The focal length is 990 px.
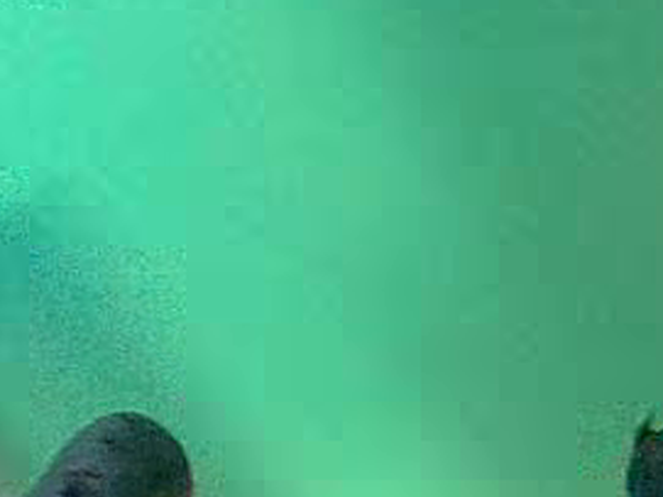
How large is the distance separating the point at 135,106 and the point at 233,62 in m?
0.043

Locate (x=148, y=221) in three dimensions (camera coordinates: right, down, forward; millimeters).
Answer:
(-60, -8, 327)

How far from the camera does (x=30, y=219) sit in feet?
1.175

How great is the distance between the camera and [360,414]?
0.339 metres

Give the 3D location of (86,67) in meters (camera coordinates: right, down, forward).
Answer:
(-0.071, -0.052, 0.294)

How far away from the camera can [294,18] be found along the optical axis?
0.249 m

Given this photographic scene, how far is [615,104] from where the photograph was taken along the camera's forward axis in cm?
22.1

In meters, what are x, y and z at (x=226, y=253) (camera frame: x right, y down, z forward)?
(-0.033, 0.002, 0.318)

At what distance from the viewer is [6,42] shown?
304mm

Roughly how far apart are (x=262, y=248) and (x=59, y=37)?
0.084 metres

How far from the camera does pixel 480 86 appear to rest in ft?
0.773

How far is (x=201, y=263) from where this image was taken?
1.076ft

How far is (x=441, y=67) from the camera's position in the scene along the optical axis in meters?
0.238

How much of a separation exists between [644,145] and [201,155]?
0.425 ft

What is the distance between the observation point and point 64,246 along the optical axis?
358mm

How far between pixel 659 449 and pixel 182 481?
46mm
